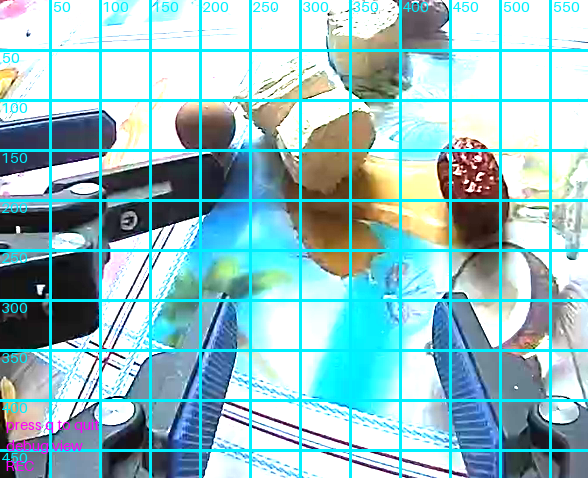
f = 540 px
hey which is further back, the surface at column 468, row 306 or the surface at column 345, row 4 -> surface at column 345, row 4
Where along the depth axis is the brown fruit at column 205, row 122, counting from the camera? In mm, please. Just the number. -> 178
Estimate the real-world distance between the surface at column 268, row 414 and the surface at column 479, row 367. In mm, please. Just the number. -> 68
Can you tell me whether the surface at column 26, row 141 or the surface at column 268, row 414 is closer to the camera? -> surface at column 268, row 414
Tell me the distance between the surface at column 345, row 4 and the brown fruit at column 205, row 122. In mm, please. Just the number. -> 68
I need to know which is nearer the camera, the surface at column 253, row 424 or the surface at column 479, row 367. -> surface at column 479, row 367
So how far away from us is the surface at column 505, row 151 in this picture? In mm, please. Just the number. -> 154
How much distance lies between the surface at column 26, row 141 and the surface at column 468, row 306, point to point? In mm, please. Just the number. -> 152
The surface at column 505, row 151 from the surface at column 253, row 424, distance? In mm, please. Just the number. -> 108
